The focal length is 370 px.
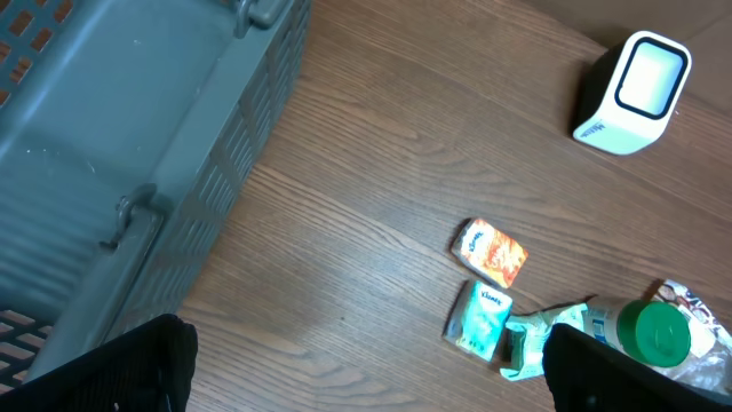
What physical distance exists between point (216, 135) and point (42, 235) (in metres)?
0.282

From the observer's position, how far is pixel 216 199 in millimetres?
301

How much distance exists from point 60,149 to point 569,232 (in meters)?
0.585

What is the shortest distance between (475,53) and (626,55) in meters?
0.174

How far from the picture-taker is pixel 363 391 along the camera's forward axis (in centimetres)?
40.5

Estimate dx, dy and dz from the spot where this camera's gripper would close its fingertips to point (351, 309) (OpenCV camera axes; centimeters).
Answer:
(-1.7, 8.1, 32.1)

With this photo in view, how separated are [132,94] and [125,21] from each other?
0.084 meters

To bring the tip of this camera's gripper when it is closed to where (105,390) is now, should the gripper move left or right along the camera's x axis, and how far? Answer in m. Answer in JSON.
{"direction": "left", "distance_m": 0.048}

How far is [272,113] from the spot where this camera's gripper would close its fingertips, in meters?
0.318

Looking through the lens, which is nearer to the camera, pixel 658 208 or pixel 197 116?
pixel 197 116

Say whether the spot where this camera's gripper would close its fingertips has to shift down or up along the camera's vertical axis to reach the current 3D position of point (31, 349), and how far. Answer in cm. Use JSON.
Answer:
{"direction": "down", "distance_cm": 8.2}

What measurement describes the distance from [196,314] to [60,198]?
17.6cm

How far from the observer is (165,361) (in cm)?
8.7

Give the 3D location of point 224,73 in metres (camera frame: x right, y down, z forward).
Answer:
(-0.083, -0.077, 0.214)

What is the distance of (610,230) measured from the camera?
1.588 ft

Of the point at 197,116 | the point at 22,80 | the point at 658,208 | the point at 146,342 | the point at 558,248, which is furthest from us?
the point at 658,208

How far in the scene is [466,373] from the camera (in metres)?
0.425

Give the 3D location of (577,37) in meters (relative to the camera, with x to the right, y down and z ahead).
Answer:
(0.298, -0.242, 0.524)

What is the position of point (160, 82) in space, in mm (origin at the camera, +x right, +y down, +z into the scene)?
(-223, -134, 396)

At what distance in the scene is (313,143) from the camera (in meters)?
0.439

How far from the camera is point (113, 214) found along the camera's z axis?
372mm

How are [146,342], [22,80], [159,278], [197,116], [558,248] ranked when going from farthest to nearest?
1. [558,248]
2. [22,80]
3. [159,278]
4. [197,116]
5. [146,342]

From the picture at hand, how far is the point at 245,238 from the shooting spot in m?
0.410

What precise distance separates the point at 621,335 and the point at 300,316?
1.127 feet

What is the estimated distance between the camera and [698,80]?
519mm

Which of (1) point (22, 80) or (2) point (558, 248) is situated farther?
(2) point (558, 248)

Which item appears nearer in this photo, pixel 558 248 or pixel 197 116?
pixel 197 116
